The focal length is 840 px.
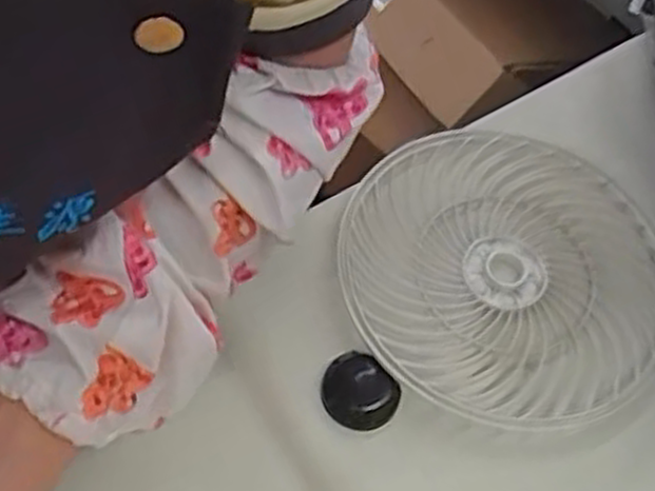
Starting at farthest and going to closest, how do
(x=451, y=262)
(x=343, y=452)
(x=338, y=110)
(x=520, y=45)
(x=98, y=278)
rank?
(x=520, y=45)
(x=451, y=262)
(x=343, y=452)
(x=338, y=110)
(x=98, y=278)

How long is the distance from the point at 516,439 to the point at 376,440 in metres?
0.07

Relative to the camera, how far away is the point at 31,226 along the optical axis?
0.23 m

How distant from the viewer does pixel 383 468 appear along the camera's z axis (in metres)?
0.42

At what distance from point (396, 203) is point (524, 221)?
0.248 ft

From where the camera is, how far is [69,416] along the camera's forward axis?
0.31 metres

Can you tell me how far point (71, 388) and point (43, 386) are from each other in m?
0.01

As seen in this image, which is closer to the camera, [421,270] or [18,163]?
[18,163]

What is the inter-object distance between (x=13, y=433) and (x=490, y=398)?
0.779ft

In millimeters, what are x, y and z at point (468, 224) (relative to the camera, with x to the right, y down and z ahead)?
(81, -12, 481)

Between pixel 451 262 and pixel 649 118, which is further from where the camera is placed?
pixel 649 118

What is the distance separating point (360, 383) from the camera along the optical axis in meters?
0.42

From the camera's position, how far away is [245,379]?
1.408 ft

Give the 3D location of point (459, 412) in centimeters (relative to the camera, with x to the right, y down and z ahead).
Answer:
(6.4, 8.2, 41.2)

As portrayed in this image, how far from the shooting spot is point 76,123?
214 millimetres

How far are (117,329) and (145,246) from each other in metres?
0.03

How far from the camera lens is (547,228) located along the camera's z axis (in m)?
0.49

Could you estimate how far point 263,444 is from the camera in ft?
1.37

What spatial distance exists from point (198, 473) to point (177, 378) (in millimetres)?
121

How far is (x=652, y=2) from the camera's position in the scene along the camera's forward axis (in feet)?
1.76

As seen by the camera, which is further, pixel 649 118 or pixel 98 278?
pixel 649 118

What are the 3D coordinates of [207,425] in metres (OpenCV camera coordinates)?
(-0.061, 0.092, 0.426)

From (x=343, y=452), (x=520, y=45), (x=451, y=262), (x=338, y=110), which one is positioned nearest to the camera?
(x=338, y=110)
